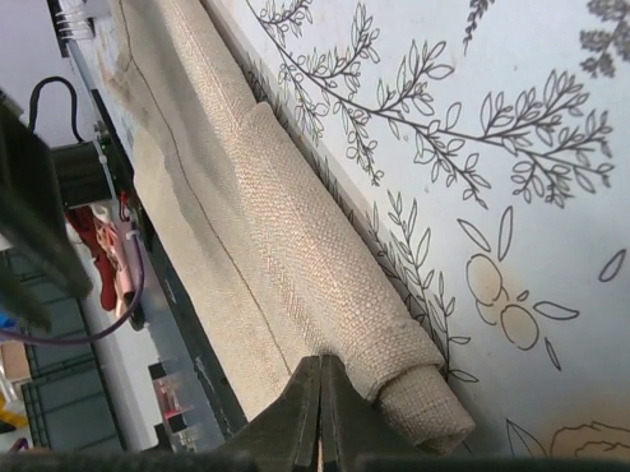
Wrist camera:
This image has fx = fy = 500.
Input: Tell me if the tool tip is pointed at the cloth located at column 282, row 281 with no more than 4.4 centimetres of miss.
Output: yes
Input: How much reach is still needed along the approach axis to get level with the cloth located at column 282, row 281?
Output: The approach depth from the fingertips to the cloth located at column 282, row 281 is about 1.1 centimetres.
